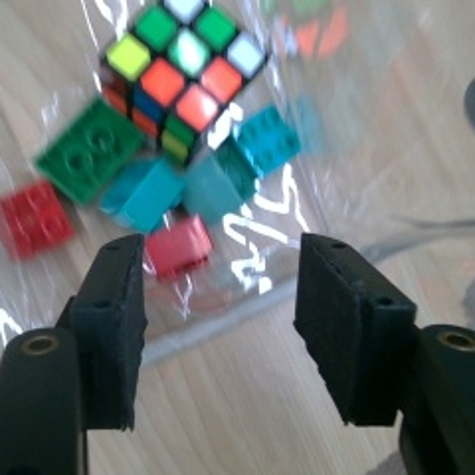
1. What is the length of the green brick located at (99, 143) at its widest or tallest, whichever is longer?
4.8 centimetres
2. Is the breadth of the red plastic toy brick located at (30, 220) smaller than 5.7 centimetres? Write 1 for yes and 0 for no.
1
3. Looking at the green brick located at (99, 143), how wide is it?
3.1 centimetres
